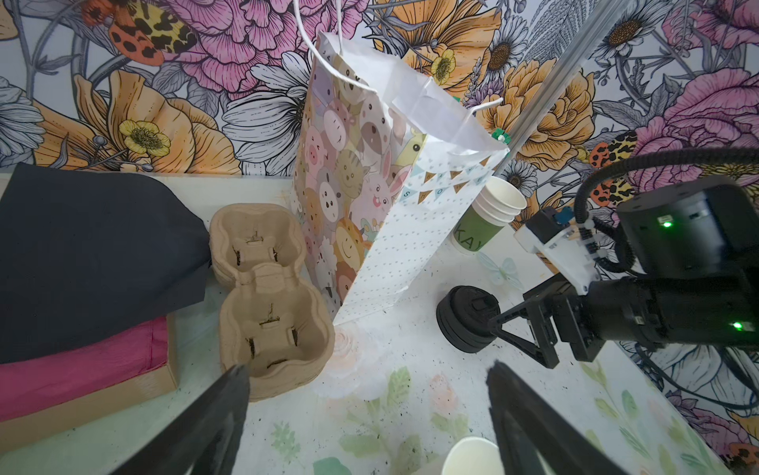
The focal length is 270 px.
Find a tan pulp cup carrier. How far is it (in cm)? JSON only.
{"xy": [275, 322], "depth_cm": 30.6}
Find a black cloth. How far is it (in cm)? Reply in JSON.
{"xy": [106, 253], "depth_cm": 27.6}
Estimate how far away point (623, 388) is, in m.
0.472
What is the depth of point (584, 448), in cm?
6.2
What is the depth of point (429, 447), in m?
0.306
